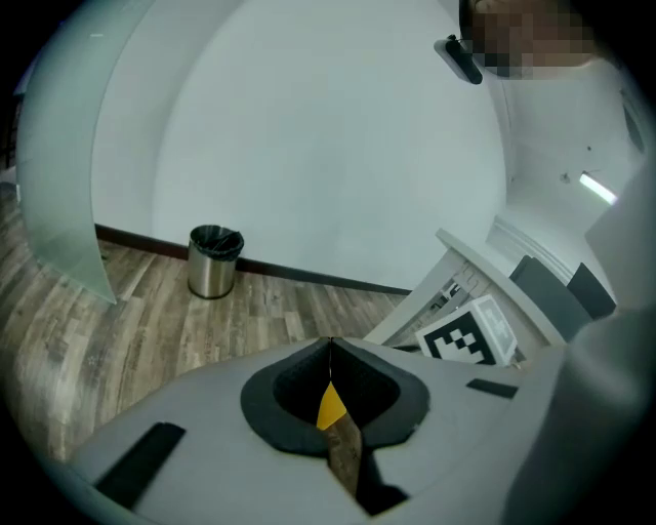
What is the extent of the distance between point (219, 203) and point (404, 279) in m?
1.935

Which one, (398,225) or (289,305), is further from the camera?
(398,225)

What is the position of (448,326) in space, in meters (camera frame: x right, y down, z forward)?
(0.108, 0.059, 0.114)

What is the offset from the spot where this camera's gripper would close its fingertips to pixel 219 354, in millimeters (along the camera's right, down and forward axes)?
(-446, 318, 377)

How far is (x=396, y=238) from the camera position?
1.288 metres

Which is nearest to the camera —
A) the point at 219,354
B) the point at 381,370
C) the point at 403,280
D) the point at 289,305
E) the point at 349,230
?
the point at 381,370

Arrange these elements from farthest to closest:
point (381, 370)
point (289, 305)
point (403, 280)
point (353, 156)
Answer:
point (403, 280) → point (289, 305) → point (353, 156) → point (381, 370)

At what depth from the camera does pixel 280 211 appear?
0.805 meters

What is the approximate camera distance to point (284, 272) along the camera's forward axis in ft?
3.447

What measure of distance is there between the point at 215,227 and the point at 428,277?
88.9cm

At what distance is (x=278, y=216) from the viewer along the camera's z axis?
819mm

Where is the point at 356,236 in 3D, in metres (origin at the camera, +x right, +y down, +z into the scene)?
(0.196, -0.186, 1.110)

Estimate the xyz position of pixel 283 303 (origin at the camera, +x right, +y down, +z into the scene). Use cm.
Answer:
(-27.9, 25.2, 90.1)

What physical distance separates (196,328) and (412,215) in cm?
160.1

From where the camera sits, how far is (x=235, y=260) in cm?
66.4

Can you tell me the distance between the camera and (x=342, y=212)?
0.956 metres

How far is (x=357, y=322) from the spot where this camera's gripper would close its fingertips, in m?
1.096

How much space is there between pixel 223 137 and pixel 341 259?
1052 mm

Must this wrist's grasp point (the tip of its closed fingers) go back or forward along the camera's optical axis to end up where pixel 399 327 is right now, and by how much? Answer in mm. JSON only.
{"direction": "forward", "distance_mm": 269}

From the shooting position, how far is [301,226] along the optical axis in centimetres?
90.7

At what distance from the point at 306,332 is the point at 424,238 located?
1.439 m

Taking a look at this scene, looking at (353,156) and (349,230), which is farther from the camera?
(349,230)

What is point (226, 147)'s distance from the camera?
0.519m

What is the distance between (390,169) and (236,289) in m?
1.191

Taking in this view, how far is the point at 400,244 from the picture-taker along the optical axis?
1.362 meters

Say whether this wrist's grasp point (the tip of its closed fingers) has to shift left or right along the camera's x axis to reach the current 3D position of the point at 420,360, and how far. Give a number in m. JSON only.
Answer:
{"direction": "right", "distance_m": 0.040}

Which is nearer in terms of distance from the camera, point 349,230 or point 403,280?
point 349,230
